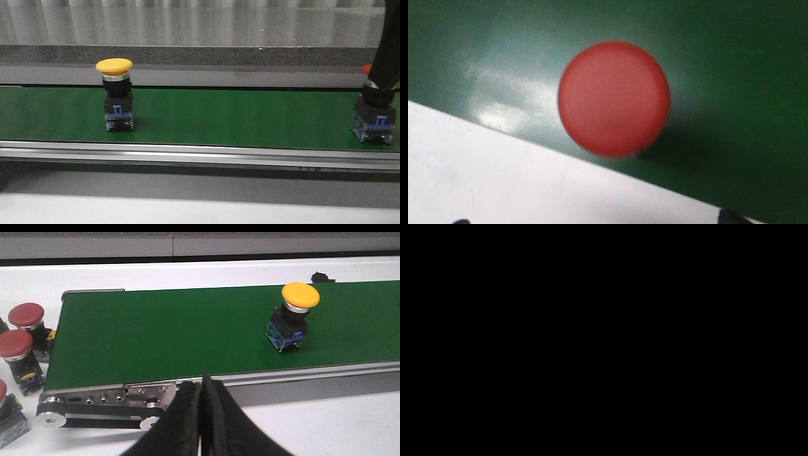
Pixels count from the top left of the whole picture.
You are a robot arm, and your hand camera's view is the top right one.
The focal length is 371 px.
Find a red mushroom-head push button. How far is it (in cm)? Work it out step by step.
Position in the image: (615, 98)
Edge pixels: (614, 40), (614, 157)
Size in pixels = 157 − 40 = 117 px
True size ≈ 2.8 cm
Distance = focal length × true size ÷ size in pixels = 371 × 2.8 ÷ 117 = 8.9 cm
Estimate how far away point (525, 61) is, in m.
0.204
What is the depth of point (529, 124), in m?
0.204
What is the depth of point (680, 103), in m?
0.193
